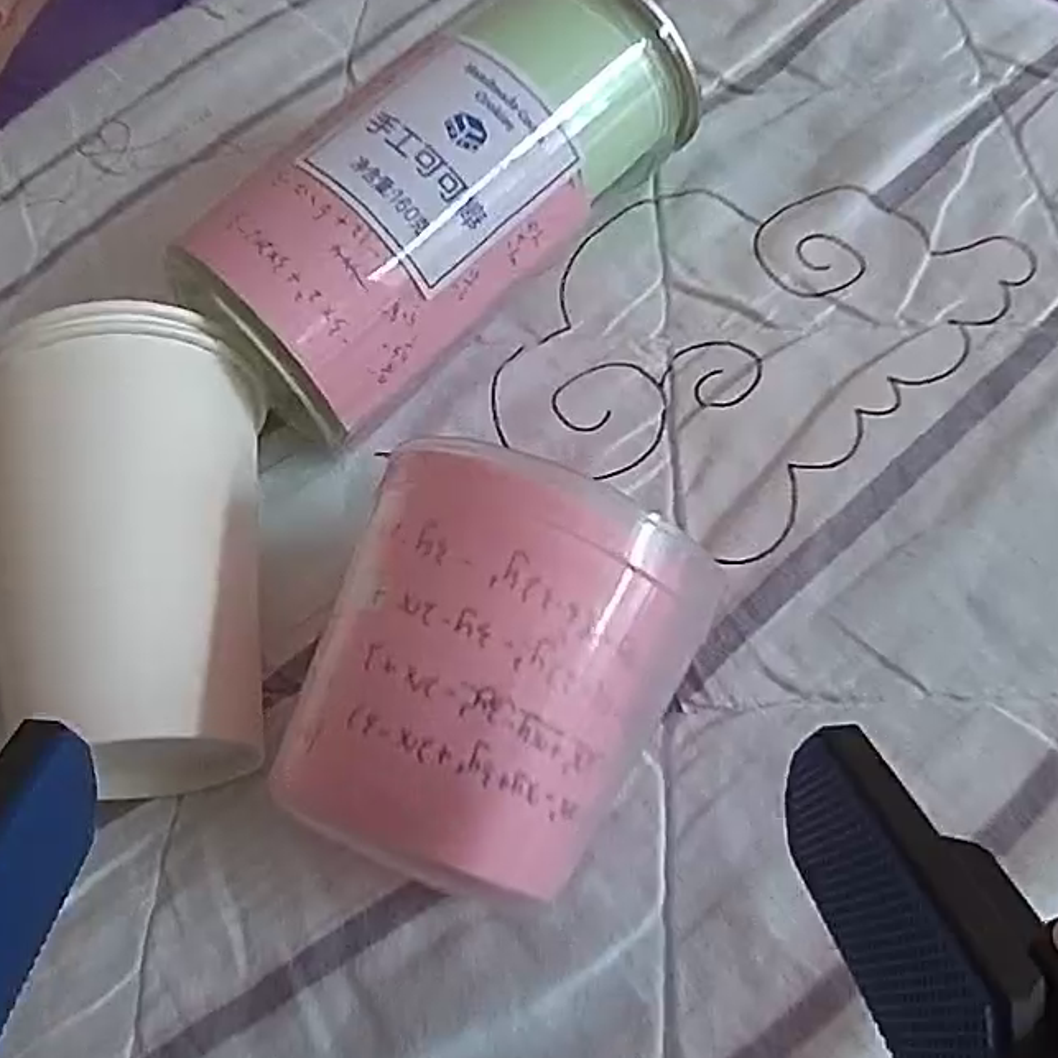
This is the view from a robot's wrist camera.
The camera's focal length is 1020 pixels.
Q: Split the photo with one vertical cut so the pink cylinder near (514,632) and the white paper cup land in different parts: is the pink cylinder near (514,632) in the left or right part?
A: right
Q: Were the wrist camera rolled upside down about its lens axis, would the white paper cup show up to the right or left of the pink cylinder near (514,632)?
A: right
Q: Turn the image upside down: which of the white paper cup or the pink cylinder near (514,632) would now appear lower?
A: the white paper cup
